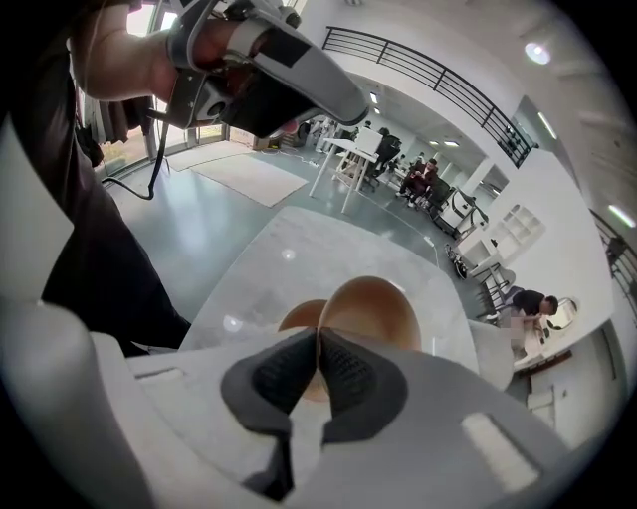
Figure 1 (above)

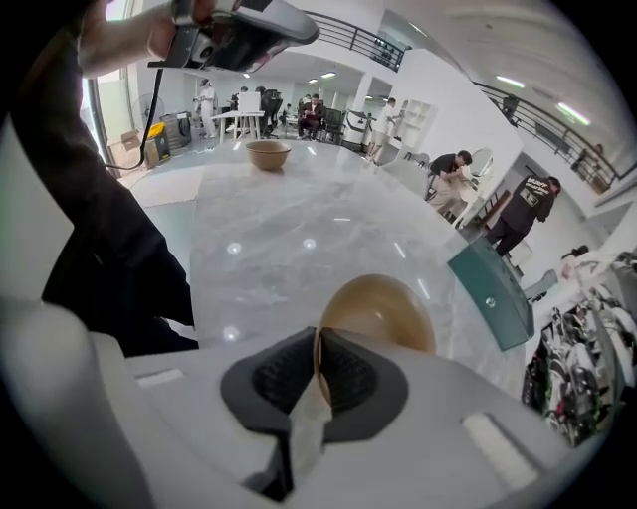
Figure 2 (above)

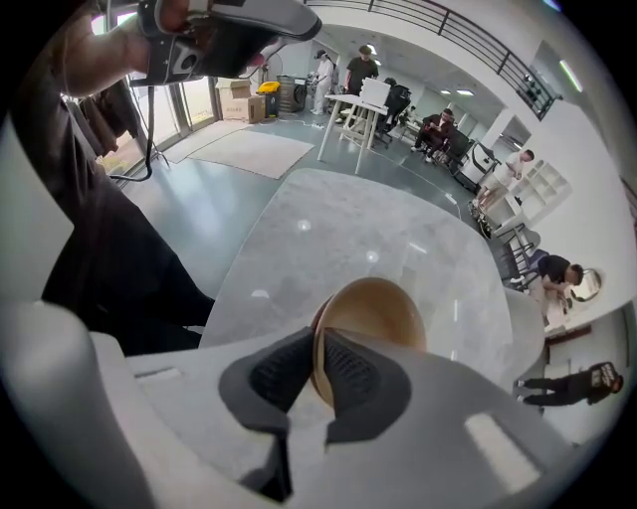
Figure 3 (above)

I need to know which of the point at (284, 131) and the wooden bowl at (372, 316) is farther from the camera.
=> I think the point at (284, 131).
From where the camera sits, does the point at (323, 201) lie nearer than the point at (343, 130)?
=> yep
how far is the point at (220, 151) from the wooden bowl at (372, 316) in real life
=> Somewhere around 241.9 cm.
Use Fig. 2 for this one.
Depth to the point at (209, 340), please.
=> 11.7 cm or so.
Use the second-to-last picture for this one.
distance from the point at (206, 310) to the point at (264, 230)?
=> 13.8 cm
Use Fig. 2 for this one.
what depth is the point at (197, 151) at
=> About 220.1 cm.
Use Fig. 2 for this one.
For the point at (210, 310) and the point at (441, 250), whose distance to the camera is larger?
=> I think the point at (441, 250).
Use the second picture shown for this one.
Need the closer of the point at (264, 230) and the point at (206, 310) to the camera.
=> Looks like the point at (206, 310).
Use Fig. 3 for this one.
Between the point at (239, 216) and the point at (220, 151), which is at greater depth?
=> The point at (220, 151) is the farther one.
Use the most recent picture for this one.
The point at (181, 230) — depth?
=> Approximately 98.2 cm.
